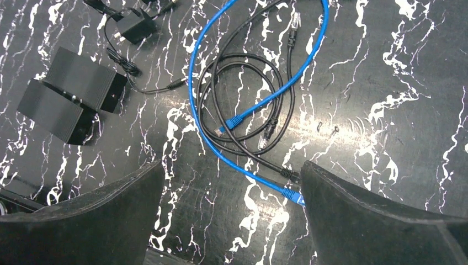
The 3D distance between the black switch box seen at (65, 118) and the plug seen at (137, 25) comes to 0.197 meters.
The physical width of the black switch box seen at (65, 118) comes out to 0.065 meters.
To fit around the plug seen at (137, 25), the fingers should spread 0.054 meters.
By my estimate, the plug seen at (137, 25) is 0.377 meters from the camera.
